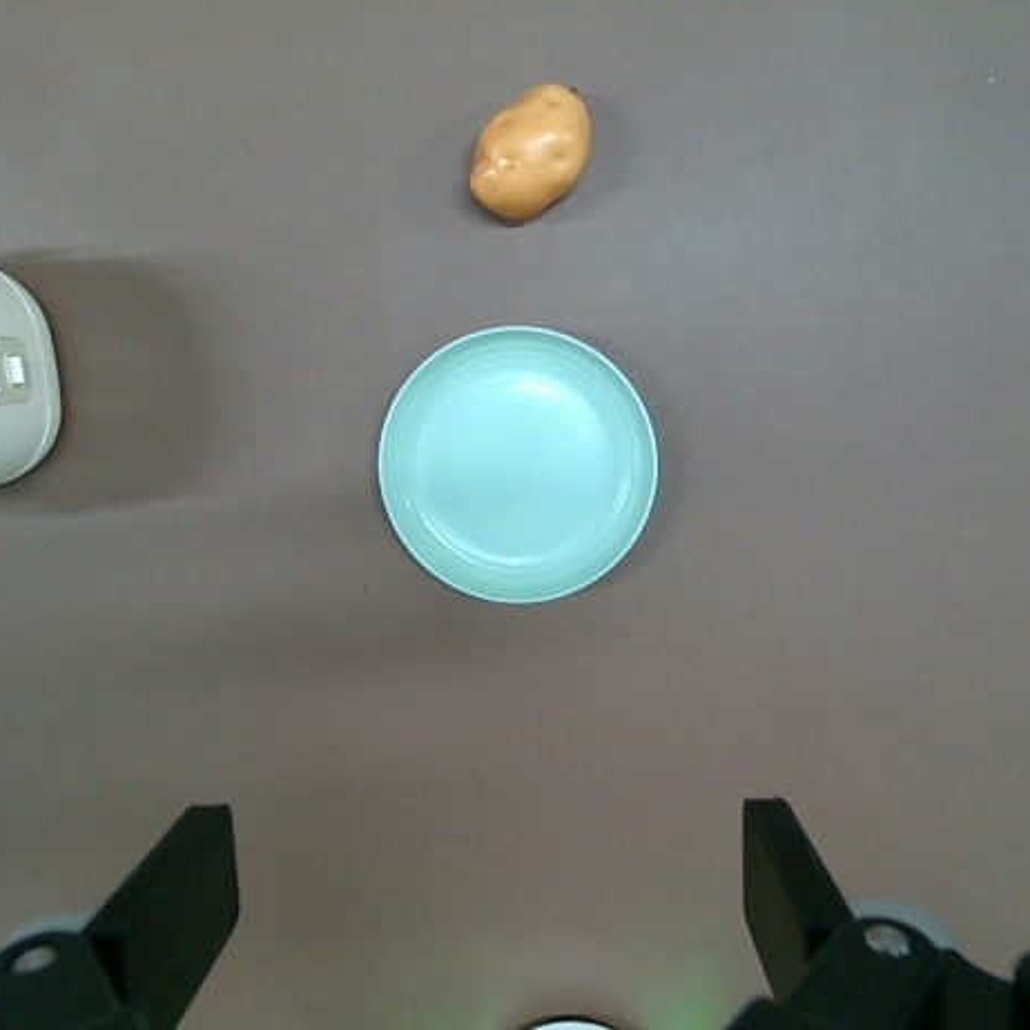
- I'm curious how wide the round mint-green plate is. Tell me briefly.
- To fit around the round mint-green plate, the fingers should spread 19.9 centimetres.
- How wide is the potato, for grasping purposes? Tell me briefly.
- The real-world width of the potato is close to 9.2 centimetres.
- What distance is the round mint-green plate from the camera at? Tell me briefly.
- The round mint-green plate sits 62.1 centimetres from the camera.
- How far does the camera sit from the small label panel? Tell me briefly.
- In camera coordinates, the small label panel has a depth of 54.3 centimetres.
